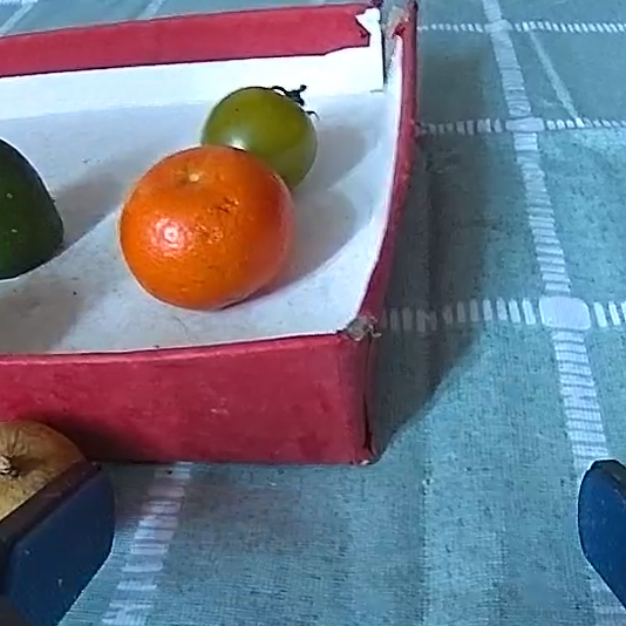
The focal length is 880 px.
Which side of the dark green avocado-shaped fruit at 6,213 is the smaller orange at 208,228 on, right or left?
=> right
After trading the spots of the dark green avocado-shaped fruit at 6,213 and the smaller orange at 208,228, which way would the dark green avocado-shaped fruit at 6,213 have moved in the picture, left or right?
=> right
